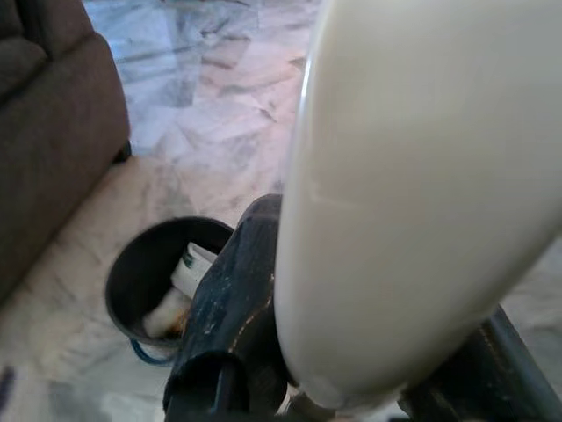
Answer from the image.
In the real scene, the point at (15,256) and the point at (368,319) are separated by 41.0 inches, point to point.
In this photo, of the point at (327,347) and the point at (62,292), the more distant one is the point at (62,292).
Of the point at (385,136) and the point at (15,256), the shallower in depth is the point at (385,136).
